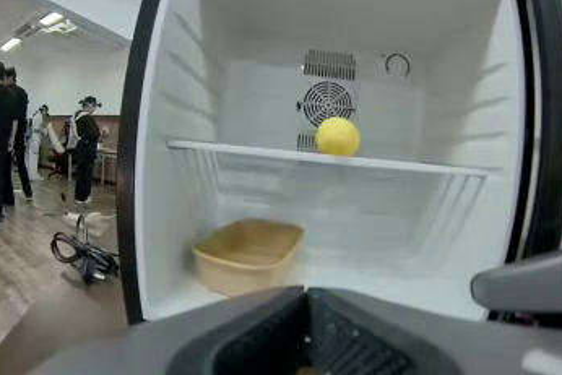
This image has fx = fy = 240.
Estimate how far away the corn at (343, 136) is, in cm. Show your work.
Real size ≈ 4.5 cm
Opposite edges: (317, 136), (359, 136)
Size in the image = 359 − 317 = 42 px
Distance from the camera = focal length × real size ÷ size in the image = 240 × 4.5 ÷ 42 = 25.7 cm
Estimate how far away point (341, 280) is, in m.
0.333
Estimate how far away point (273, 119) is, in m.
0.409
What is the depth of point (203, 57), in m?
0.290
